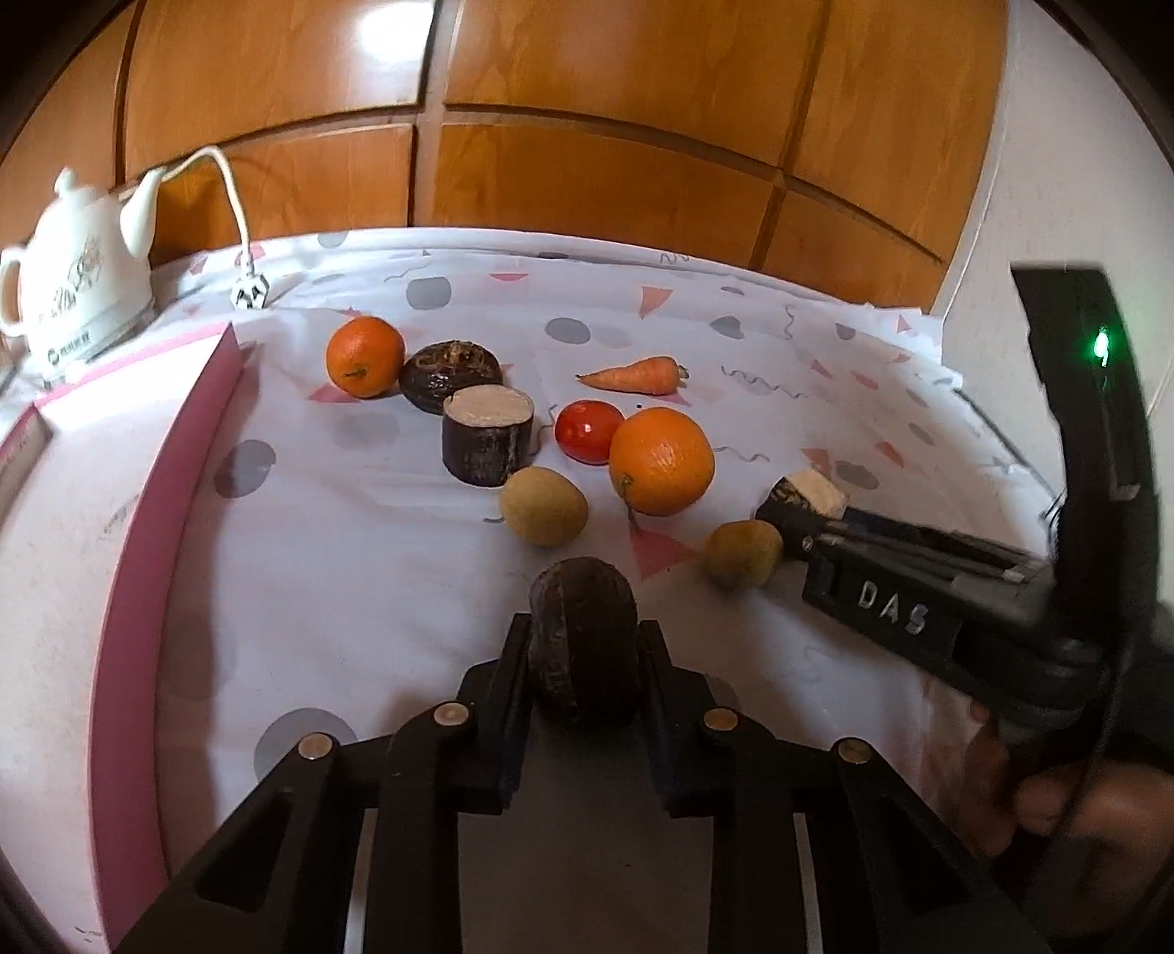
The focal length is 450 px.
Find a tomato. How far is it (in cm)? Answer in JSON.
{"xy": [585, 428], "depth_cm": 17.8}
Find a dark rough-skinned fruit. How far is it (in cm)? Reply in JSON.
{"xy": [585, 657], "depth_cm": 9.8}
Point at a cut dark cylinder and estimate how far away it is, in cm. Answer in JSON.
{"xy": [486, 425], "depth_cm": 15.3}
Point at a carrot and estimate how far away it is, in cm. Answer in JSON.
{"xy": [654, 376], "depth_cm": 23.6}
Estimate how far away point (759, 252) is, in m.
0.44
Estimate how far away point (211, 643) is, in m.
0.10
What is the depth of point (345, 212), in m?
0.32
